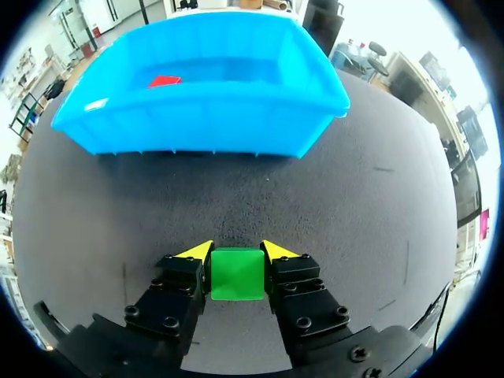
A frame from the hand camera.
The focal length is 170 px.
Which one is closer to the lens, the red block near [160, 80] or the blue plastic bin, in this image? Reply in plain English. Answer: The blue plastic bin, I think.
